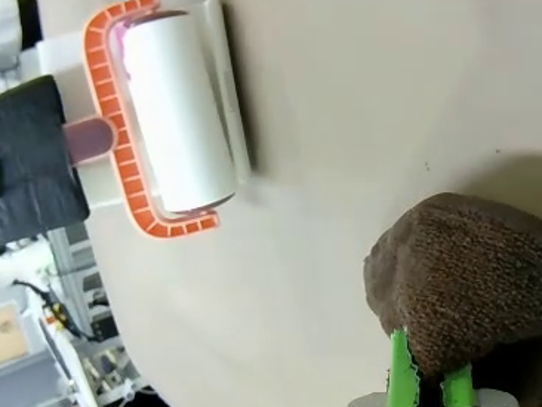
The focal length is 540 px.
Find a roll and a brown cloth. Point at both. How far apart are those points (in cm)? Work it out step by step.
Roll: at (163, 61), depth ≈ 24.4 cm
Brown cloth: at (489, 287), depth ≈ 13.1 cm
Gap in the image plane ≈ 14.8 cm
Depth gap = 24.4 - 13.1 = 11.3 cm
Distance = √(gap in the image plane² + depth gap²) = √(14.8² + 11.3²) = 18.6 cm
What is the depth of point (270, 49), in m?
0.265
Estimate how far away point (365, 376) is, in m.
0.290
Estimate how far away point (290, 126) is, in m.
0.272
